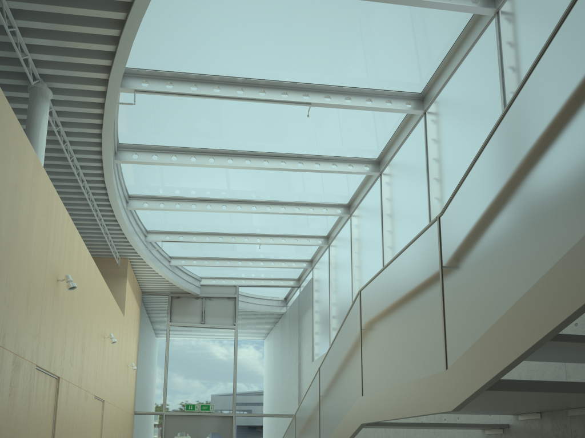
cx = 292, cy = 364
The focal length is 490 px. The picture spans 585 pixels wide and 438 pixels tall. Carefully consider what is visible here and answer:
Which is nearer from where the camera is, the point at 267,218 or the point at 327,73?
the point at 327,73

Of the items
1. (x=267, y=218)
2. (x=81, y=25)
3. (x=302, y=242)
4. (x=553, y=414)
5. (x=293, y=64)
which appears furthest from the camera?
(x=302, y=242)

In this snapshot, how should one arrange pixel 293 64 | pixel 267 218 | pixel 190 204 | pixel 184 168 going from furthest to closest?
pixel 267 218
pixel 190 204
pixel 184 168
pixel 293 64

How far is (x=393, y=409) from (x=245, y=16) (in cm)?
474

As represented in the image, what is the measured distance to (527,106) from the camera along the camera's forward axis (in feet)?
7.48

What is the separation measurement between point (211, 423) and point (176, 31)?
10.2m

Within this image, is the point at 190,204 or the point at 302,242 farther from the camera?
the point at 302,242

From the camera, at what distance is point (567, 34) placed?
2044 mm

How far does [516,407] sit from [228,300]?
38.6 feet

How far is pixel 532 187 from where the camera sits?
2219 millimetres

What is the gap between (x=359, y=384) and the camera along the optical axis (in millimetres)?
4493

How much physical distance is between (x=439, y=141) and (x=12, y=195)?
5.17 metres

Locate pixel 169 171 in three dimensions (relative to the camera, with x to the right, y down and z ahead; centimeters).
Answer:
(-216, -339, 853)

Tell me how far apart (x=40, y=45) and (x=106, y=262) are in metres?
6.39

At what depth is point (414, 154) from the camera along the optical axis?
23.7ft

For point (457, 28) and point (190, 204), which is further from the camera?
point (190, 204)

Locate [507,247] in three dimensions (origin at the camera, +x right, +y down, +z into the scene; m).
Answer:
(1.06, -0.58, 2.39)

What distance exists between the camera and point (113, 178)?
7.78 m

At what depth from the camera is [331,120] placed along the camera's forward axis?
24.1 feet

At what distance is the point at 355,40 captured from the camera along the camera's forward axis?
5.84 metres

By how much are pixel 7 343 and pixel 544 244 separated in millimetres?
4294

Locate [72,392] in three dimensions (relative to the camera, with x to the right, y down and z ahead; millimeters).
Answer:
(-3037, 387, 6692)

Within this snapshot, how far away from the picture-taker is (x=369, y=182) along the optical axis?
9.08 m
